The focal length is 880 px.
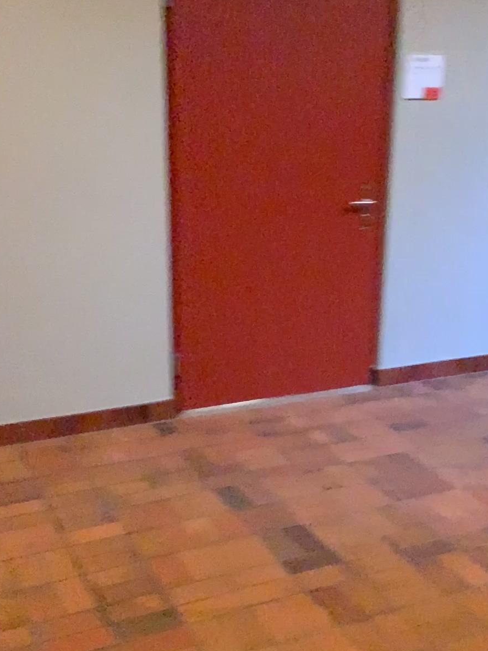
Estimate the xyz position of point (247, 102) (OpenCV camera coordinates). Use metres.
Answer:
(0.02, -1.03, 4.10)

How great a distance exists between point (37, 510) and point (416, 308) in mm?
2363

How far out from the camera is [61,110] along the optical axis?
12.2ft

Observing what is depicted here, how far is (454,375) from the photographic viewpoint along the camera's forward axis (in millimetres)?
4778

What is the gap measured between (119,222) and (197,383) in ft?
3.00

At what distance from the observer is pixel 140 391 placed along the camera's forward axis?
13.9ft

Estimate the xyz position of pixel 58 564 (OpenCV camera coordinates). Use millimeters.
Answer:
(-618, 796, 2940)

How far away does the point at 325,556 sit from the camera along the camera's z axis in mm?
2984

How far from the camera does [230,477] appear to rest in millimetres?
3593

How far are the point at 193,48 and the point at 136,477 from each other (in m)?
1.88

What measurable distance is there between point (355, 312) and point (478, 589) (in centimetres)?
206

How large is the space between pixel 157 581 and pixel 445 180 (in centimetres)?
273

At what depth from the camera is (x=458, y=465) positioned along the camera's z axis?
12.1 feet

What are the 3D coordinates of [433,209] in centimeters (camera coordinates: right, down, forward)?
(100, -61, 463)

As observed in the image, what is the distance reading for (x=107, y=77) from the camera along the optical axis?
3.78 metres

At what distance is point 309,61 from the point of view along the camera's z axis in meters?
4.17

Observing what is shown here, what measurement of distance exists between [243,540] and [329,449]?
89 cm

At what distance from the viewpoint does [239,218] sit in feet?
13.9
